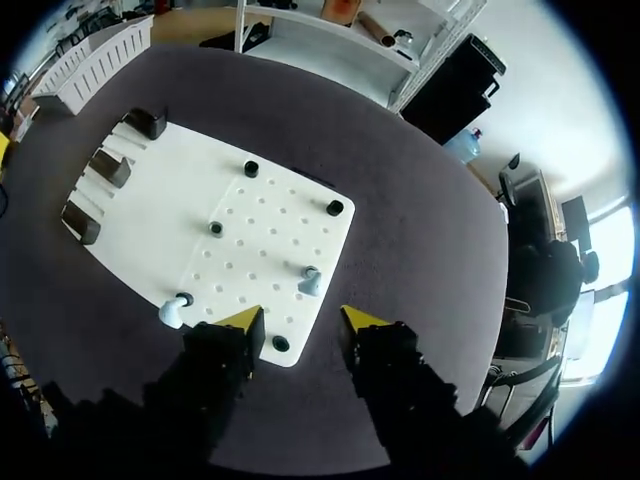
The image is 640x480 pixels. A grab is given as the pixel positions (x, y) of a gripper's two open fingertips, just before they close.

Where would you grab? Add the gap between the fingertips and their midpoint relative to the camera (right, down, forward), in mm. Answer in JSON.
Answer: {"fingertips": [[279, 283], [325, 288]], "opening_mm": 36, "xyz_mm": [-4, 40, 158]}

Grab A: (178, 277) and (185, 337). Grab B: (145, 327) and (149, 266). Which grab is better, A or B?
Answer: A

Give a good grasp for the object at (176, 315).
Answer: [[160, 299], [204, 313]]

